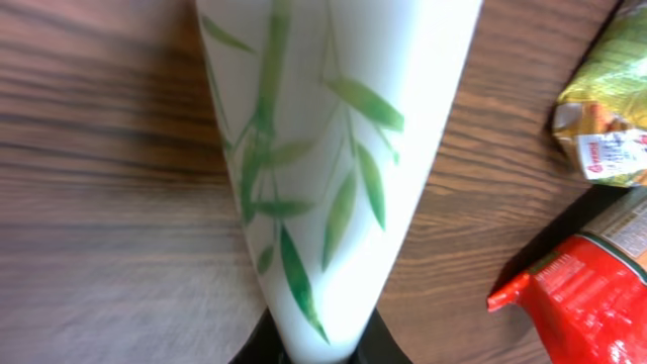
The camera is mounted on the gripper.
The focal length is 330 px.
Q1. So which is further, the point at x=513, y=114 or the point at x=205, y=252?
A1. the point at x=513, y=114

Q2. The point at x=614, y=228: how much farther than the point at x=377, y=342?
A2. about 0.131 m

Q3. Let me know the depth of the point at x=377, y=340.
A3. about 0.062 m

